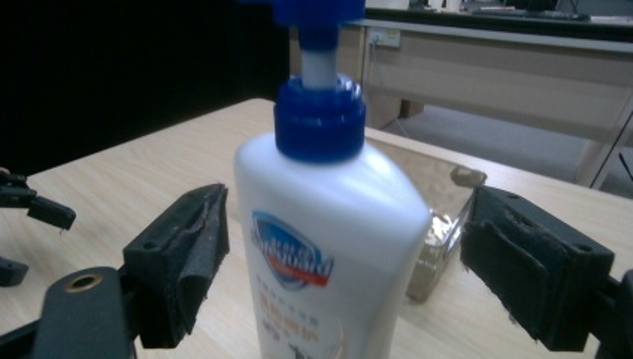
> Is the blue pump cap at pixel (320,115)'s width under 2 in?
yes
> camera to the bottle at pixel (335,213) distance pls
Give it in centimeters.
Its depth is about 12.0 cm.
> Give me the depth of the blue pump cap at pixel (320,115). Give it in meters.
Somewhere near 0.114 m.
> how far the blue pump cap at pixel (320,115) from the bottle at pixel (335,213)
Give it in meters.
approx 0.036 m
